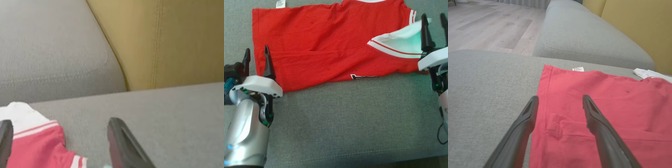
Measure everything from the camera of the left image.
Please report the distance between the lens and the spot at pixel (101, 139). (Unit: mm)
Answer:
243
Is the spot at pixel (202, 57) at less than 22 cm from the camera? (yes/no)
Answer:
no
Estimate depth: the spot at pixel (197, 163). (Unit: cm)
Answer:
22
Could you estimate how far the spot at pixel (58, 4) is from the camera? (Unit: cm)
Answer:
88
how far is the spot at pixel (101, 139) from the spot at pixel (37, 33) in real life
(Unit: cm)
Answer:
45
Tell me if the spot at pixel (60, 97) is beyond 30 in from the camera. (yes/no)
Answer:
no
